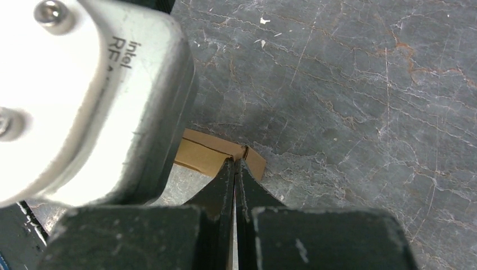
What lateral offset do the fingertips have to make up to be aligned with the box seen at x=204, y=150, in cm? 1.9 cm left
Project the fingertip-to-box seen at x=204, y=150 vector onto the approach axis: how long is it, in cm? 0.6 cm
